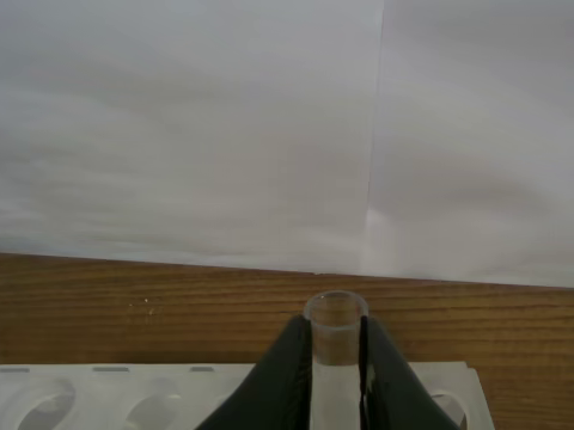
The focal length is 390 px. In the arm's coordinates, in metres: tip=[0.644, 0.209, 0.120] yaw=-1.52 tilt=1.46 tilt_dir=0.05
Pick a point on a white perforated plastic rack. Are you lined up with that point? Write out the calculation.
White perforated plastic rack: pixel (87, 395)
Going straight down, the gripper lands at: (336, 399)
Gap right in the picture ≈ -0.075 m
Gap up in the picture ≈ 0.001 m
Picture right, in the arm's axes = (cos(yaw), sin(yaw)) = (cos(-1.52), sin(-1.52)) = (0.051, -0.999)
Picture up, in the arm's axes = (-sin(yaw), cos(yaw)) = (0.999, 0.051)
Move = gap right · picture right + gap up · picture up = -0.075 · (0.051, -0.999) + 0.001 · (0.999, 0.051) = (-0.003, 0.075) m
Goal = tip + move = (0.644, 0.209) + (-0.003, 0.075) = (0.641, 0.284) m
Length of the move = √((-0.003)² + 0.075²) = 0.075 m
Lined up (within 0.02 m)? 0.075 ≥ 0.02, so no
